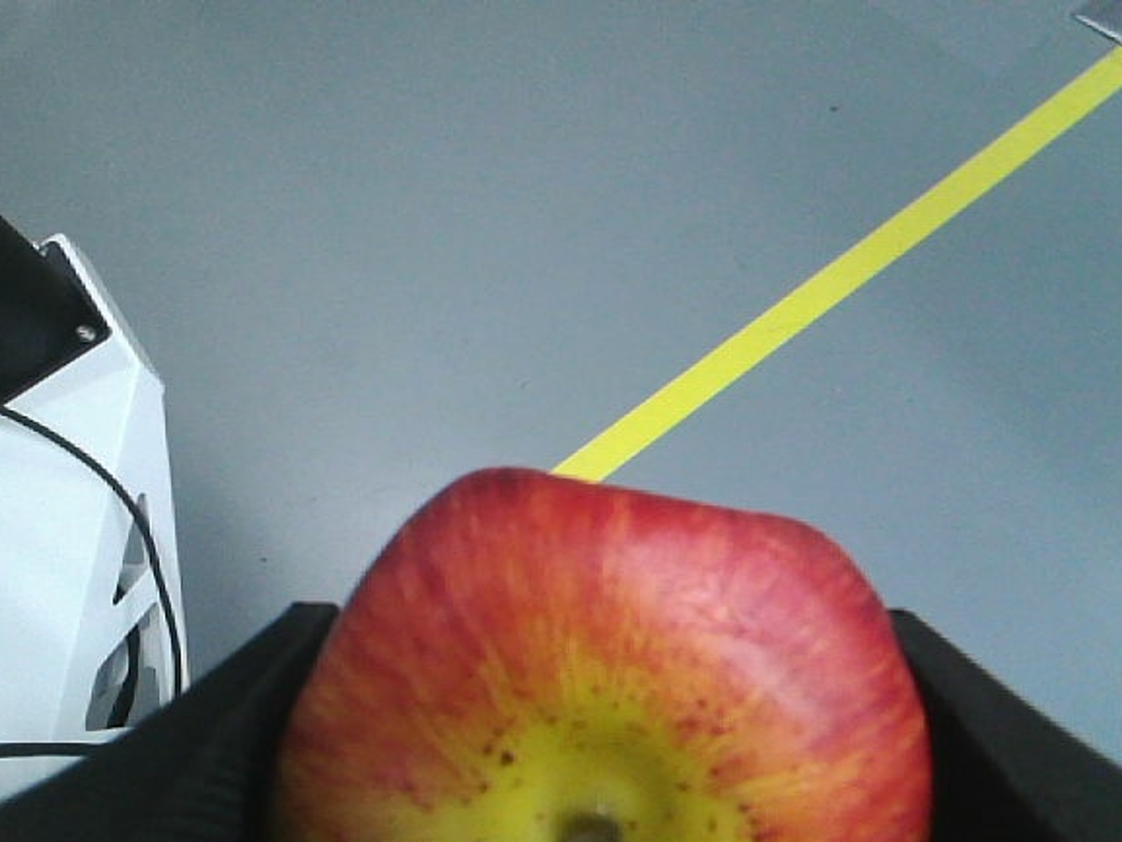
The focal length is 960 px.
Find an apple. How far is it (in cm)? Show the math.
Position in the image: (594, 708)
Edges: (298, 701), (918, 701)
Size in the image = 918 - 298 = 620 px
Real size ≈ 6.0 cm
Distance = focal length * real size / size in the image = 960 * 6.0 / 620 = 9.3 cm
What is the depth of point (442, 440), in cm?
129.0
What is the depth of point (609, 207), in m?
1.44
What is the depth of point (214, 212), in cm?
152.1
